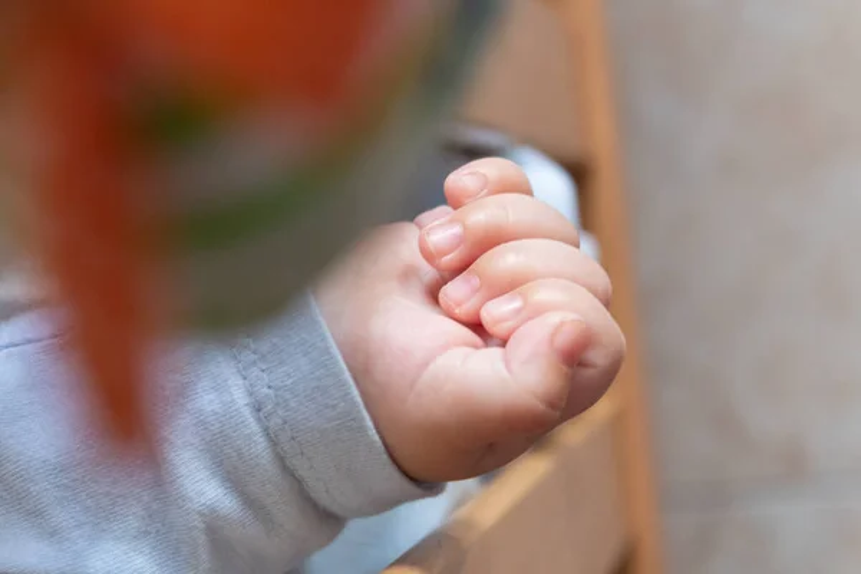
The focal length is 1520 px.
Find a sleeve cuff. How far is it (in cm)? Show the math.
Location: (320, 416)
Edges: (269, 327), (378, 511)
Size in the image = √((378 − 269)² + (511 − 327)²) = 214 px
Physical size ≈ 3.6 cm
Distance = focal length × physical size ÷ size in the image = 1520 × 3.6 ÷ 214 = 25.6 cm
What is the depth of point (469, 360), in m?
0.24
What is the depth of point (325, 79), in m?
0.13
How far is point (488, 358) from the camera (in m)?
0.24
